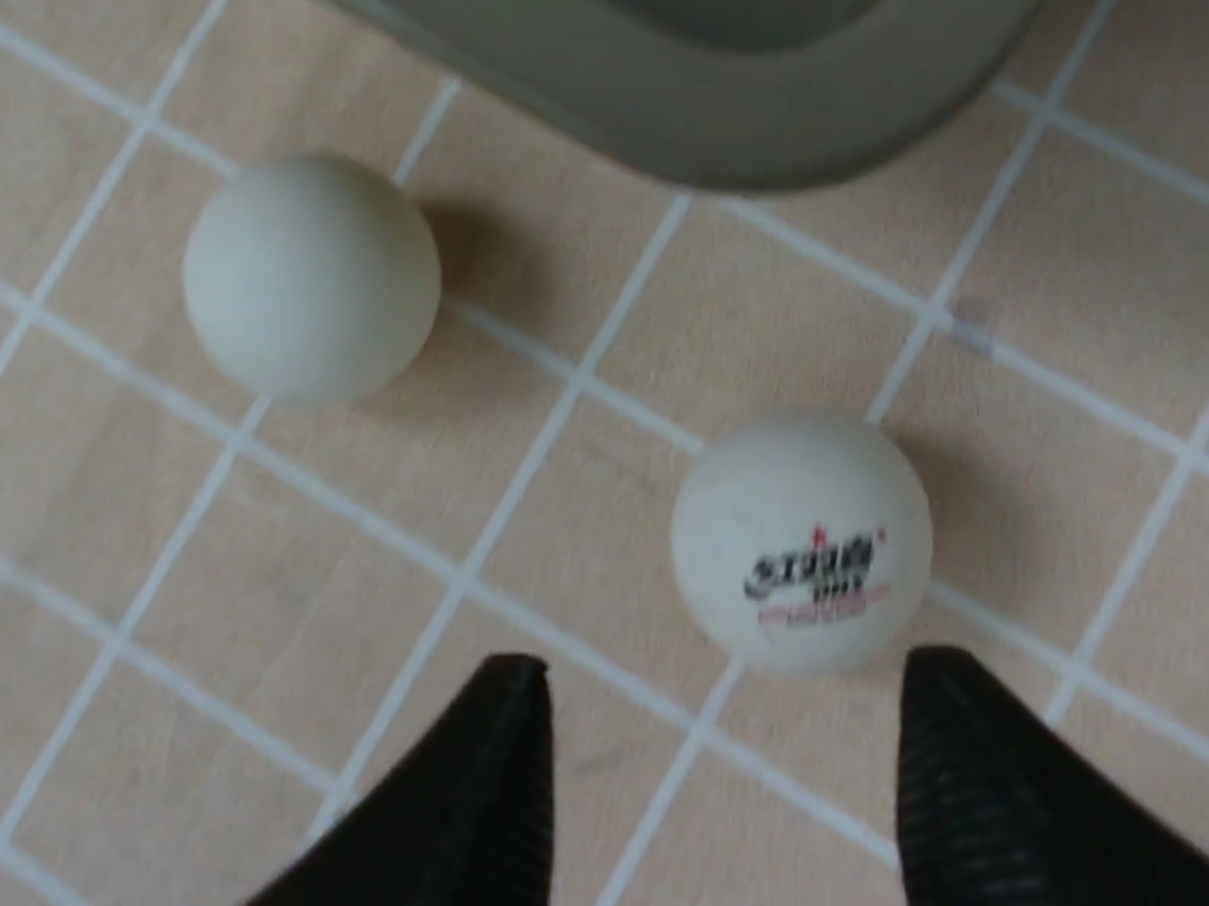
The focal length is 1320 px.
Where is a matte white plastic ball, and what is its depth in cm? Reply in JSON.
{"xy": [315, 262], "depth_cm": 20.1}
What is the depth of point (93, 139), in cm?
24.7
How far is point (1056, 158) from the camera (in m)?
0.228
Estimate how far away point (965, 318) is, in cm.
22.5
